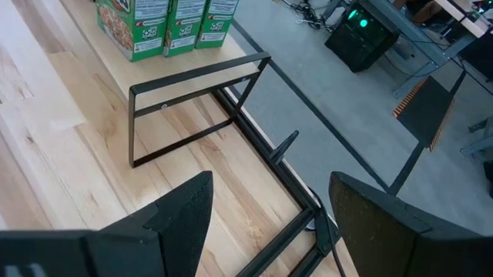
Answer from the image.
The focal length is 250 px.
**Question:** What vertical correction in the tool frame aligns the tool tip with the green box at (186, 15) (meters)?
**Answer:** The gripper should go 0.090 meters up.

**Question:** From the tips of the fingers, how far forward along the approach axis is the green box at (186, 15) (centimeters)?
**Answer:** Something like 22.2 centimeters.

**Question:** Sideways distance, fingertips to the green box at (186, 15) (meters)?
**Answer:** It comes to 0.085 meters to the left.

